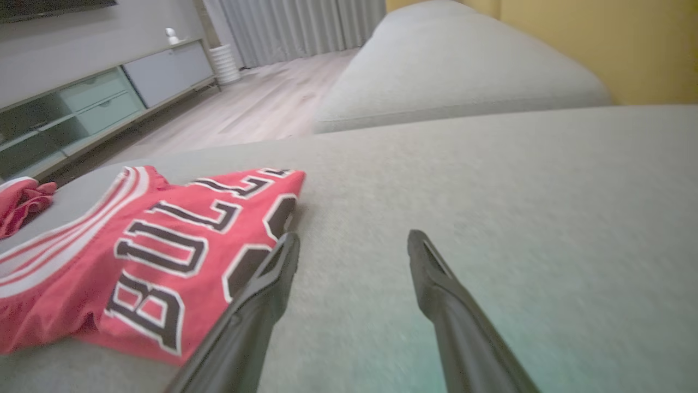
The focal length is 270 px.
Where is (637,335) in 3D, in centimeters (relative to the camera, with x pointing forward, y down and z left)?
(11.2, 5.2, -12.7)

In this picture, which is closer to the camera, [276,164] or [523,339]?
[523,339]

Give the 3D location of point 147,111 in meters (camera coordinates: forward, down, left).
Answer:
(1.991, -0.815, 1.532)

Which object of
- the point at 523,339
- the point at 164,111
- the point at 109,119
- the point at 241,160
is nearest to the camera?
the point at 523,339

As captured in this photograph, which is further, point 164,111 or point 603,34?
point 164,111

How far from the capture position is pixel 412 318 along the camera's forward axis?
0.137 m

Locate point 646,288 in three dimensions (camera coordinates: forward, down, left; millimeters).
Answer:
(125, 35, -146)

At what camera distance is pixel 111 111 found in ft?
5.761

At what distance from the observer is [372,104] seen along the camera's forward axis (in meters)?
0.512

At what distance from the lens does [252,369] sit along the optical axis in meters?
0.066

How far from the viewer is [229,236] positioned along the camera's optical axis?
0.166m

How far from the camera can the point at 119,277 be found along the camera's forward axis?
0.155 metres

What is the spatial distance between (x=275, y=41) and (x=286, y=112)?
88.43 inches

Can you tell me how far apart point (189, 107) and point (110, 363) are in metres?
2.898

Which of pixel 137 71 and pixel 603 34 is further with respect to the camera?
pixel 137 71

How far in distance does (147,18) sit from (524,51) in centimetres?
294.3

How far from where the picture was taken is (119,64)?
1.767 meters

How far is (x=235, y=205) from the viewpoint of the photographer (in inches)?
7.29

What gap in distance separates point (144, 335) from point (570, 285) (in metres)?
0.218

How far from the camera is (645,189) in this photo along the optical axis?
171 mm

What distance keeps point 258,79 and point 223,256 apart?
10.524ft

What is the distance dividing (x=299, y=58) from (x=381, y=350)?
3.940 metres

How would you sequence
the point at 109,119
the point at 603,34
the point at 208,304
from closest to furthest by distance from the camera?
the point at 208,304
the point at 603,34
the point at 109,119
